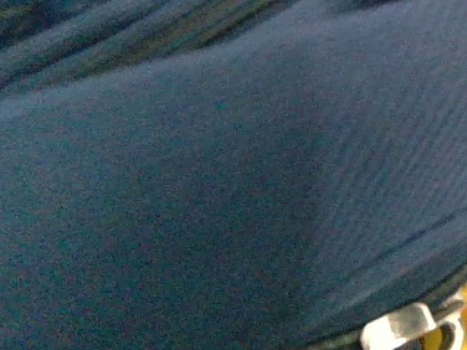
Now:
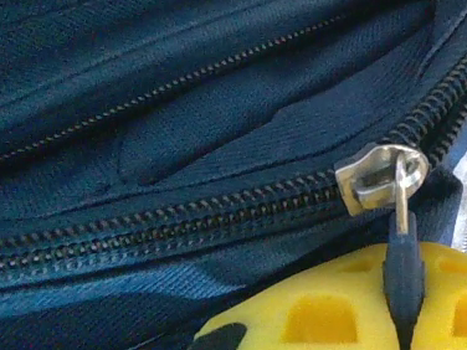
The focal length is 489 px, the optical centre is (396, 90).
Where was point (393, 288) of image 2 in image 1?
on the gripper
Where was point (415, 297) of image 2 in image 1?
on the gripper
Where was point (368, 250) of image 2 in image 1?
on the gripper
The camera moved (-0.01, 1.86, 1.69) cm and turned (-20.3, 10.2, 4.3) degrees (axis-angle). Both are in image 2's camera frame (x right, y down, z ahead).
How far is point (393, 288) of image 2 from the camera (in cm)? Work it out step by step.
Match in image 1: it moves with the camera, so can't triangulate
Depth ≈ 7.0 cm
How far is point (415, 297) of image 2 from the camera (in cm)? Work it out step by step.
Match in image 1: it moves with the camera, so can't triangulate
Depth ≈ 6.8 cm
